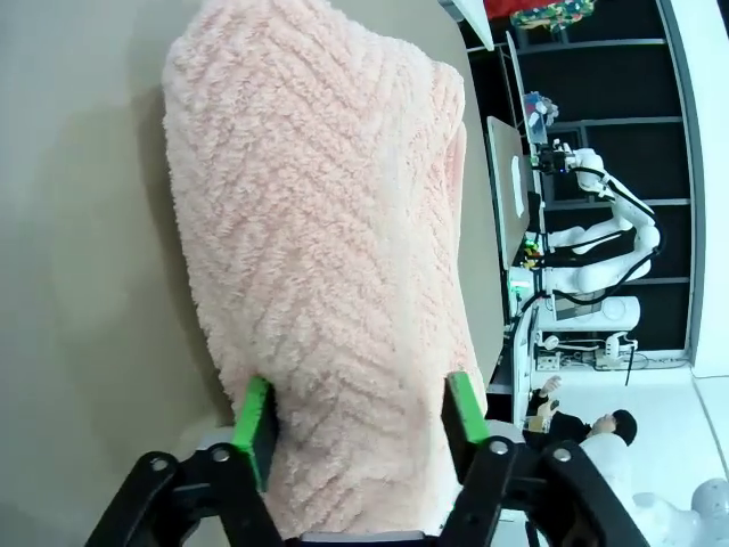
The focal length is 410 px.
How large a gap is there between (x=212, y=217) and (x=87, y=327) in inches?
2.10

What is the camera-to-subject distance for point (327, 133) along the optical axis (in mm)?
128

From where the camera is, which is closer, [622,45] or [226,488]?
[226,488]

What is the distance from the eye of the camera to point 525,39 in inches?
139.51

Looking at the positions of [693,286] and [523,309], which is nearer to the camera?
[523,309]

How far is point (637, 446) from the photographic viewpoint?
9.600ft

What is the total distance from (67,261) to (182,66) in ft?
0.23

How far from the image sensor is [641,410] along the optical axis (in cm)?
330.9

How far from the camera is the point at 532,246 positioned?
82.65 inches

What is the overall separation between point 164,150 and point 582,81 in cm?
446.6

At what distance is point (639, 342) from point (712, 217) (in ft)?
5.62

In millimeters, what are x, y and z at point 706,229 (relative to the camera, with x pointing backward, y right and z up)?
(-3072, 3402, 499)

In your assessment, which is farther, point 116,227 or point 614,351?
point 614,351

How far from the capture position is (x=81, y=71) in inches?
3.93

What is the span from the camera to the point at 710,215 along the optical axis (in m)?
3.02

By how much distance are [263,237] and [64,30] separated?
102mm

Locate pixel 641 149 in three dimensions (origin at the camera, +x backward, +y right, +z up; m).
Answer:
(-3.399, 2.829, 1.323)

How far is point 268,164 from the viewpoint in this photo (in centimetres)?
12.2

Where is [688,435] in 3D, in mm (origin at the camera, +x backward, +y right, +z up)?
(-2772, 2997, -1439)

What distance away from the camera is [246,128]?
0.12m

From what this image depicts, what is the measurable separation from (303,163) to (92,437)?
0.361 feet

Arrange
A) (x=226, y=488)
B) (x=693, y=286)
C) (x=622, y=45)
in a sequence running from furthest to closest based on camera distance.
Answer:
1. (x=693, y=286)
2. (x=622, y=45)
3. (x=226, y=488)

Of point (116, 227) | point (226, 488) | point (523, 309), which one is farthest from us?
point (523, 309)
